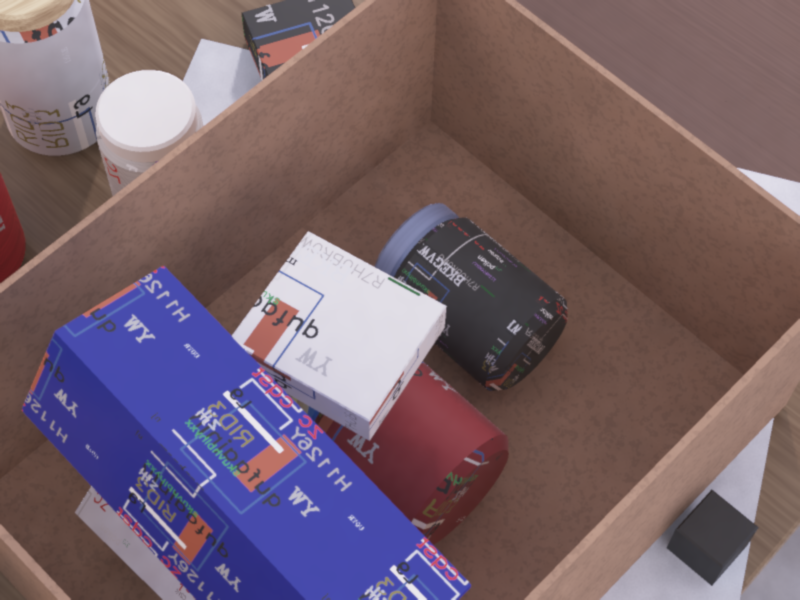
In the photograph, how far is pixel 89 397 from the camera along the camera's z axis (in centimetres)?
69.1

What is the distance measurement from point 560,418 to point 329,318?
7.56 inches

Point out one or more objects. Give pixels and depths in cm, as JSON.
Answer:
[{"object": "jar", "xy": [477, 295], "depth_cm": 88.2}, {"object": "box", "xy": [340, 334], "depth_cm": 79.2}]

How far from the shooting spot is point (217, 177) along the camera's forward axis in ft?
2.809

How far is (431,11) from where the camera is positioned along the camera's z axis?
3.017 ft

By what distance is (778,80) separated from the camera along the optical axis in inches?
51.31

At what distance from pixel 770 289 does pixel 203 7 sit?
0.453 meters

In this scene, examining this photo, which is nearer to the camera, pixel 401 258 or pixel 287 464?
pixel 287 464

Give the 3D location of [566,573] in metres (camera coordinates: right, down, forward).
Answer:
(0.077, 0.126, 0.711)

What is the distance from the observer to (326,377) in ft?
2.563

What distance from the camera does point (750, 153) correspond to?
1400mm

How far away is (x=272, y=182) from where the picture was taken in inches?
35.83

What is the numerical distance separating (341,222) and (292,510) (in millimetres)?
336

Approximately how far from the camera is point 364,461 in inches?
32.67

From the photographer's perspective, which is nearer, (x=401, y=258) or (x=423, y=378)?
(x=423, y=378)

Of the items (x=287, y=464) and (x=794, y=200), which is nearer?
(x=287, y=464)

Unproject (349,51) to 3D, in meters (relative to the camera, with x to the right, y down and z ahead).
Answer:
(-0.029, -0.142, 0.875)

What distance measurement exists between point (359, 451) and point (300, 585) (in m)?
0.176
